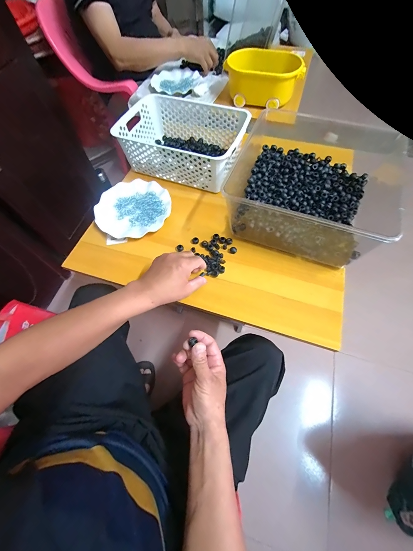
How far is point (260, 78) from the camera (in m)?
0.704
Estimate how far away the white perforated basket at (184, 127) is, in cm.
62.0
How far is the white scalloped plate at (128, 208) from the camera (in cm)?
57.6
